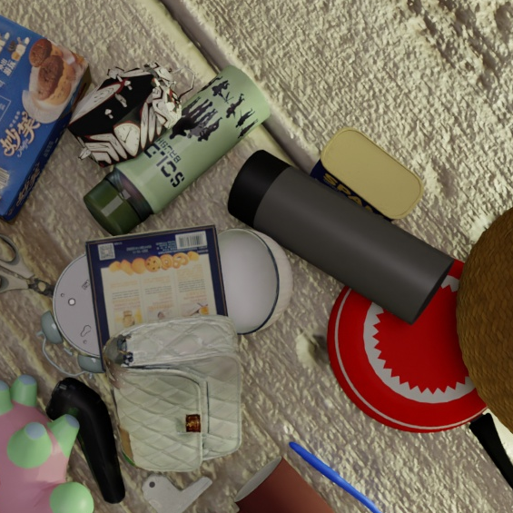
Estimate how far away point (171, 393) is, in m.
0.832
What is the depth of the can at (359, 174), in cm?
93.9
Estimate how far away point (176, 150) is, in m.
0.913
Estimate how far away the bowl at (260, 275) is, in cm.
93.2
